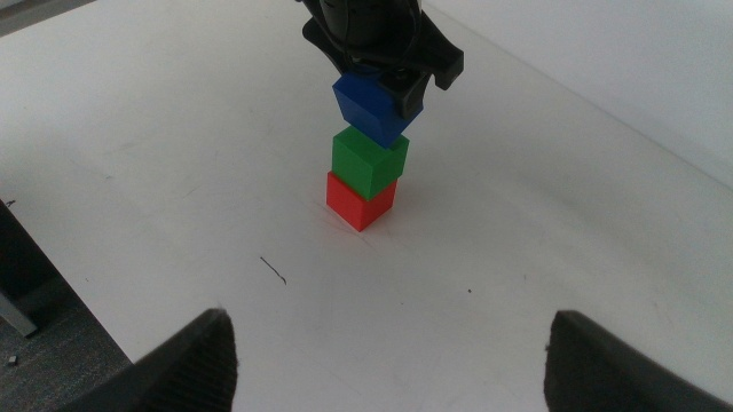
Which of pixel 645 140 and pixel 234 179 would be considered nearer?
pixel 234 179

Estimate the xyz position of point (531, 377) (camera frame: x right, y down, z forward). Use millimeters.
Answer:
(149, 145, 446)

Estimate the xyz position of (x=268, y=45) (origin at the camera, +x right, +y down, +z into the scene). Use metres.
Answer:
(-0.120, -0.217, 0.687)

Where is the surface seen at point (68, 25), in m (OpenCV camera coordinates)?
(-0.377, -0.237, 0.673)

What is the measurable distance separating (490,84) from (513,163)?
0.14 meters

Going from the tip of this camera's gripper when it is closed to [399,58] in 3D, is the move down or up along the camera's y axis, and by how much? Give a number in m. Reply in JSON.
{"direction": "up", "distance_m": 0.129}

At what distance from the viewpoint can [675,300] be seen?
507 mm

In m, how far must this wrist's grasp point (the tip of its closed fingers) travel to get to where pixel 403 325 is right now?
0.35

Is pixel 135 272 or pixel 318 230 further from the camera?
pixel 318 230

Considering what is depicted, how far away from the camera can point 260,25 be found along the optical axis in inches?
27.96

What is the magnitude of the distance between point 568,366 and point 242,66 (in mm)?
619

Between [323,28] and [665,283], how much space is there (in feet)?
1.37

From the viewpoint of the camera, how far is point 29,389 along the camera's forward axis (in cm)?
115.6

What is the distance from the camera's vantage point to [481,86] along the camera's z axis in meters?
0.68

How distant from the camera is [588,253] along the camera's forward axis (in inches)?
20.90

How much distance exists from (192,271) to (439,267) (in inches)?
9.14

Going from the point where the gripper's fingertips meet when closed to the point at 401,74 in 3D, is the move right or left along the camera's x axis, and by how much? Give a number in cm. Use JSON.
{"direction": "right", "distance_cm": 2.3}

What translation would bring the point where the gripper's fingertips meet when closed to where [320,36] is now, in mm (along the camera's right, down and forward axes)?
(-36, -159, 262)

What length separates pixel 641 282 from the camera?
0.52 metres

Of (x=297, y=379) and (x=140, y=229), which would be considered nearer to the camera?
(x=297, y=379)

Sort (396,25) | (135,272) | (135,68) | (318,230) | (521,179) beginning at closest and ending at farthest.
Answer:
(396,25) → (135,272) → (318,230) → (521,179) → (135,68)

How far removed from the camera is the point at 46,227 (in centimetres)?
49.2

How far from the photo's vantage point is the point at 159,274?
47.2 centimetres

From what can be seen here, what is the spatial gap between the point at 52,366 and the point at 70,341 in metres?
0.07

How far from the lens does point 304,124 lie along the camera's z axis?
23.81 inches

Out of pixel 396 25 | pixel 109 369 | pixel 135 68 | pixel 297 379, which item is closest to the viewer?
pixel 396 25

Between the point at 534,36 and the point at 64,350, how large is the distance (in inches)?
47.27
